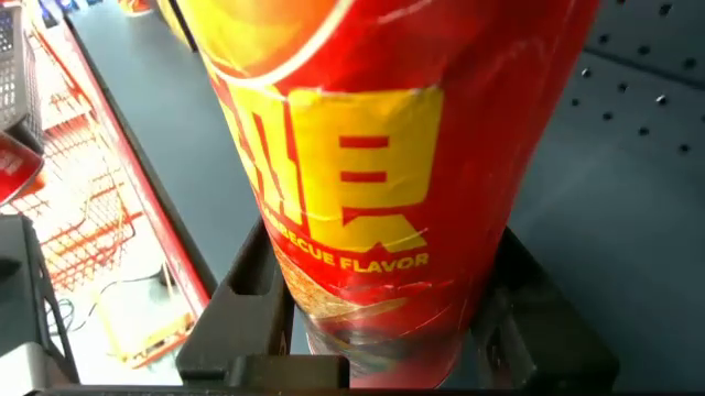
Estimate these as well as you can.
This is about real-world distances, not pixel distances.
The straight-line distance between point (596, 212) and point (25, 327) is 0.484 m.
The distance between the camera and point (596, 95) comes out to 0.273 m.
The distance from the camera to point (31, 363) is 0.303 m.
